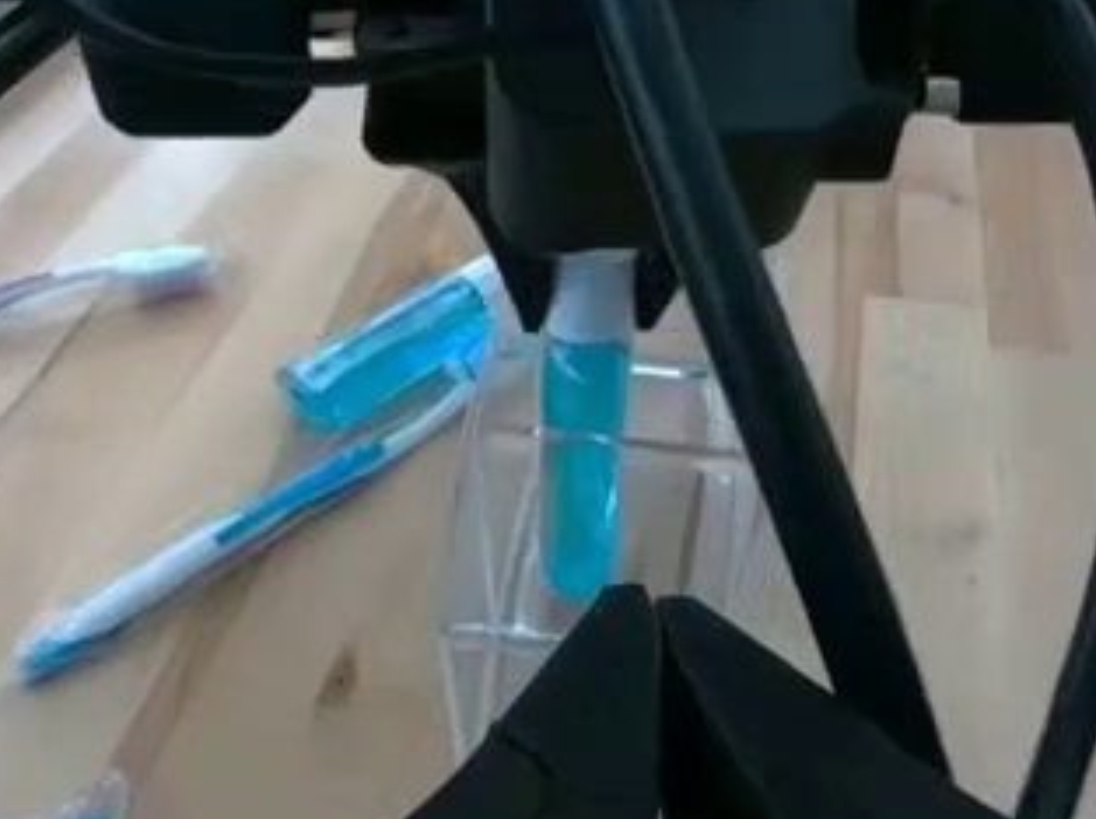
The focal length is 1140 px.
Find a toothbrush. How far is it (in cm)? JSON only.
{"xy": [232, 537], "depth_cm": 32.1}
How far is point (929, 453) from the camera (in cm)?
35.3
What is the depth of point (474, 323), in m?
0.378
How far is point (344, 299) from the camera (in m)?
0.414
